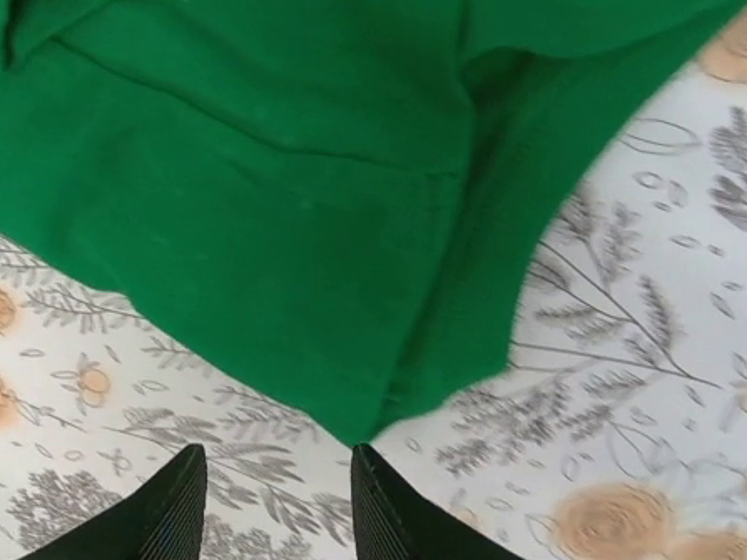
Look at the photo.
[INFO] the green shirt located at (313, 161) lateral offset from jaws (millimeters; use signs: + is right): +9
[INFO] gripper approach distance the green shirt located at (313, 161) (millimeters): 70
